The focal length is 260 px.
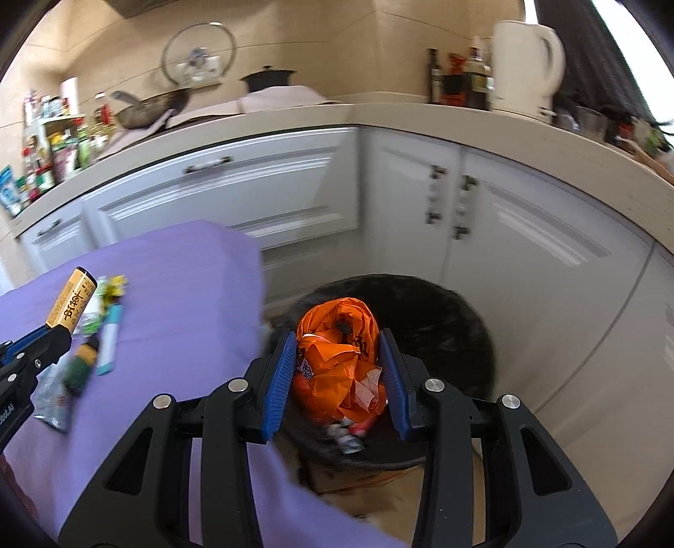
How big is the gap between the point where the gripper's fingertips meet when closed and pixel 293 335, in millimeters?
27

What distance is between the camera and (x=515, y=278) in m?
0.338

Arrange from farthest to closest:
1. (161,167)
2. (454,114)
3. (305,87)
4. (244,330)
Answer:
(305,87), (161,167), (454,114), (244,330)

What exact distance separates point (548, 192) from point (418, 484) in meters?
0.708

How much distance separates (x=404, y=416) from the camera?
0.067 meters

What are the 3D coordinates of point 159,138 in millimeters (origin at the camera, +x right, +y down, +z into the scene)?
(-432, -325, 456)

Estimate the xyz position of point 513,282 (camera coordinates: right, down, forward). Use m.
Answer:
(0.278, 0.016, 0.344)

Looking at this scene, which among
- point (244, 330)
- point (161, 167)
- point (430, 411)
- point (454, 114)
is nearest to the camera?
point (430, 411)

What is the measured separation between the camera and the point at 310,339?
0.357 feet

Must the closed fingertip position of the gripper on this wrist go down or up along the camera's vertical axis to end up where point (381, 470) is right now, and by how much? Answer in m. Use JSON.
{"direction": "down", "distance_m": 0.126}

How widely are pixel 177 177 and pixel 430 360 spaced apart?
2.115ft

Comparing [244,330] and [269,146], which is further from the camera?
[269,146]

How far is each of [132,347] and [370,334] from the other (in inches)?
8.75

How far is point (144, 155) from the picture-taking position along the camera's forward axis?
46.0cm

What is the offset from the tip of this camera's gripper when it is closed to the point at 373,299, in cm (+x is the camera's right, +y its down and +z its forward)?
(5.3, 0.5, 25.8)

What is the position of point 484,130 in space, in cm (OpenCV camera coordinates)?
(20.7, -20.1, 28.6)

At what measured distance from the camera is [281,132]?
0.579 metres

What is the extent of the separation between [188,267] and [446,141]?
451 millimetres

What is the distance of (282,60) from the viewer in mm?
867

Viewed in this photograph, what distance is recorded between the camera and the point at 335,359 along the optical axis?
0.333 feet

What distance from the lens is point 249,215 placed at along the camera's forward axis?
0.640m

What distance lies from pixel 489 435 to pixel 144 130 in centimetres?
98.5

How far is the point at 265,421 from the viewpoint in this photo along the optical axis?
0.066 meters

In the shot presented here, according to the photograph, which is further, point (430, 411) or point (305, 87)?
point (305, 87)

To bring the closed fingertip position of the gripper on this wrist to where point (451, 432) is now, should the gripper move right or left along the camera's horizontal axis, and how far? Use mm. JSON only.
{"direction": "right", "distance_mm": 29}

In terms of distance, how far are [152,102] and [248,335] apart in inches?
31.40

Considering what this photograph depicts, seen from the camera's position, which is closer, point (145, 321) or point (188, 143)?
point (145, 321)
